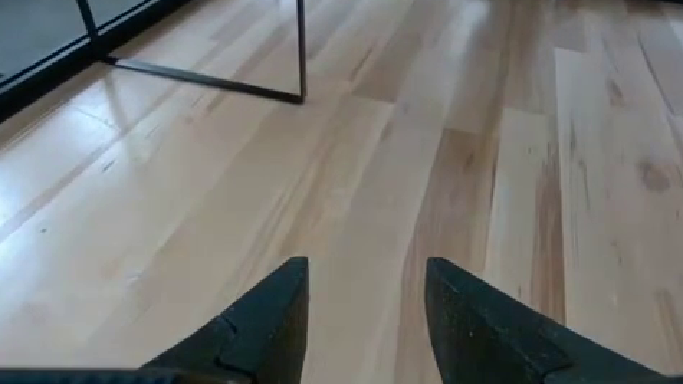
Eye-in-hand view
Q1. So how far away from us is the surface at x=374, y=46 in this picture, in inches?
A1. Somewhere near 18.8in.

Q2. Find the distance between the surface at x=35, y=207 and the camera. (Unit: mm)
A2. It's about 286mm away.

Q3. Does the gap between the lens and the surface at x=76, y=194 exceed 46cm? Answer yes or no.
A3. No.

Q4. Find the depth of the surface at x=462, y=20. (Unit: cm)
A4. The surface at x=462, y=20 sits about 53.8cm away.

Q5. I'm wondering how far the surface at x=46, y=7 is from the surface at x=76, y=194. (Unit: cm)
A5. Roughly 300.7cm in a straight line.

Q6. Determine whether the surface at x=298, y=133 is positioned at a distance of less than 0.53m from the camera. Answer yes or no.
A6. Yes.

